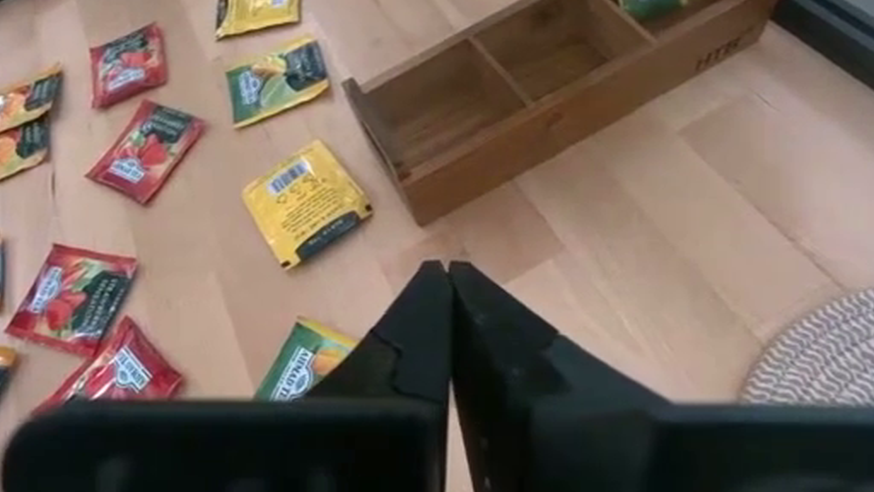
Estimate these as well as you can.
In image terms, the vertical direction the yellow sachet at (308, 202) must move to reach the wooden box at (475, 110) is up.
The horizontal direction the yellow sachet must move in the image to reach the wooden box at (475, 110) is right.
